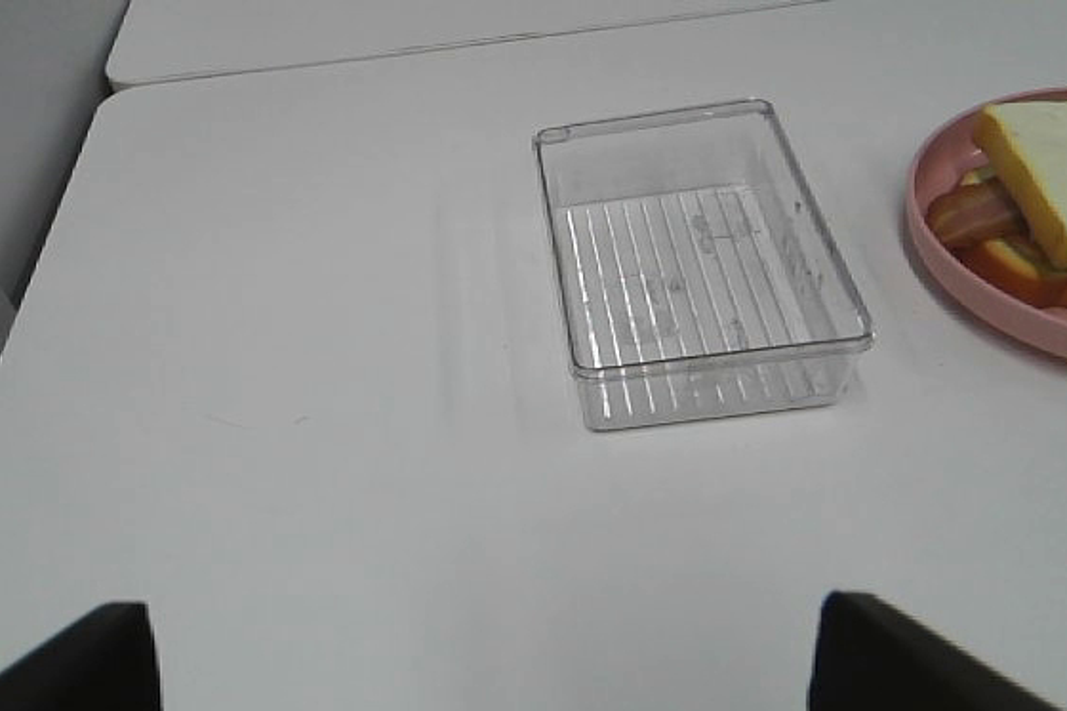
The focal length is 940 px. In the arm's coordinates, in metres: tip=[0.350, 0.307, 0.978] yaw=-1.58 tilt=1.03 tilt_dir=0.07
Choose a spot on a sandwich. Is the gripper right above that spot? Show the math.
Sandwich: pixel (1037, 191)
Spot straight below the gripper: below the picture
Error right in the picture ≈ 0.248 m
Error up in the picture ≈ 0.316 m
Picture right, in the arm's axes = (cos(yaw), sin(yaw)) = (cos(-1.58), sin(-1.58)) = (-0.009, -1.000)
Picture up, in the arm's axes = (-sin(yaw), cos(yaw)) = (1.000, -0.009)
Move = error right * picture right + error up * picture up = 0.248 * (-0.009, -1.000) + 0.316 * (1.000, -0.009) = (0.314, -0.251) m
New position = tip + move = (0.350, 0.307) + (0.314, -0.251) = (0.664, 0.056) m
Distance to move = sqrt(0.314^2 + (-0.251)^2) = 0.402 m
Lined up (within 0.02 m)? 0.402 >= 0.02, so no
